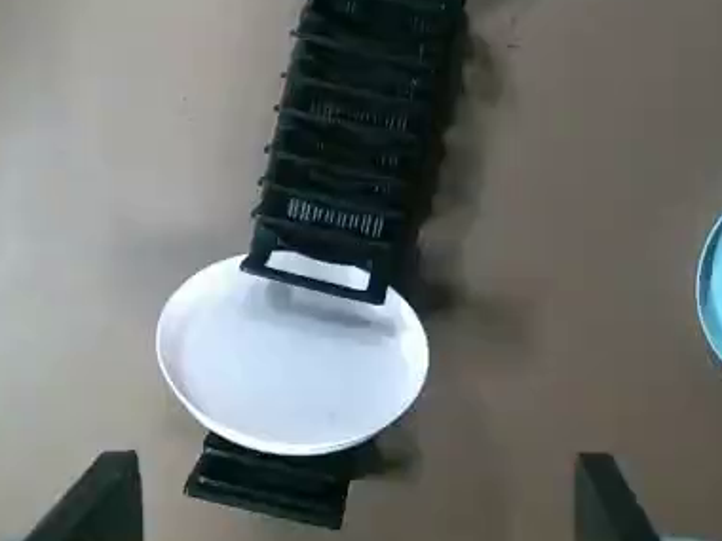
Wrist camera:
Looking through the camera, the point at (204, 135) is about 23 inches away.
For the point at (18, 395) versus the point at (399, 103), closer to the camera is the point at (399, 103).
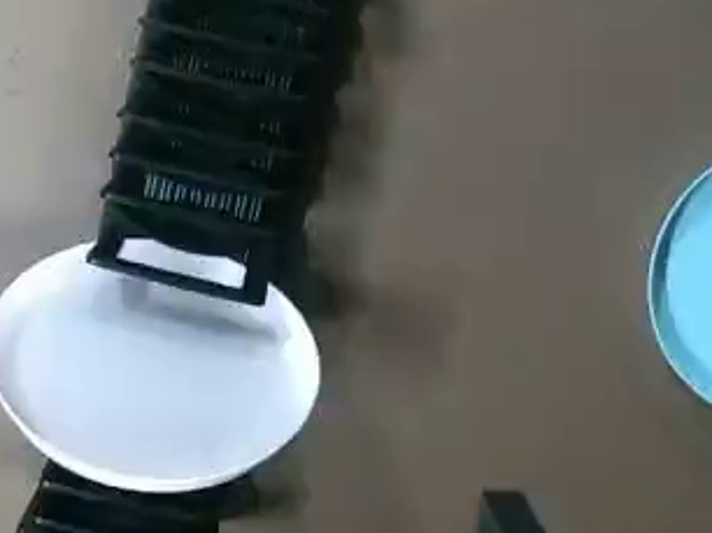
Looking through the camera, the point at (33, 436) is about 17 inches away.
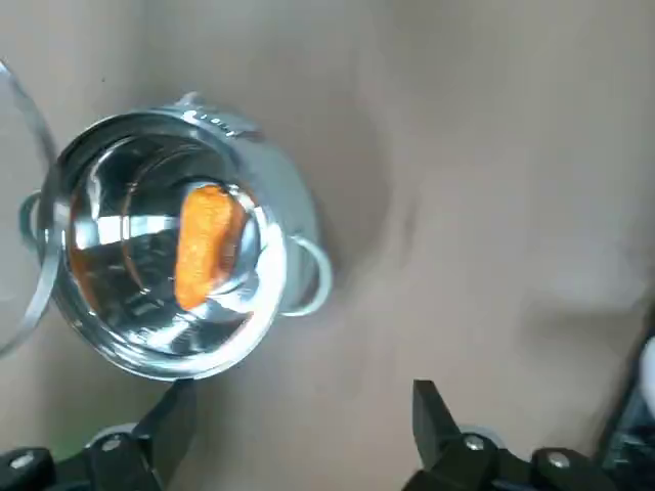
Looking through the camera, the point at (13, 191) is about 20 inches away.
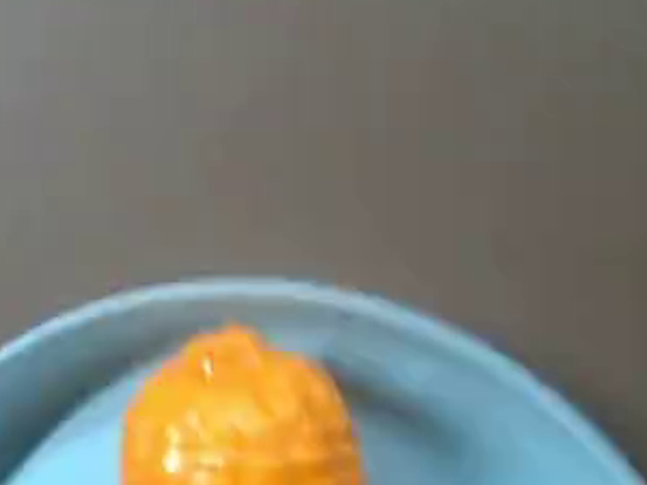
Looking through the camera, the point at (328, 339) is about 7 inches away.
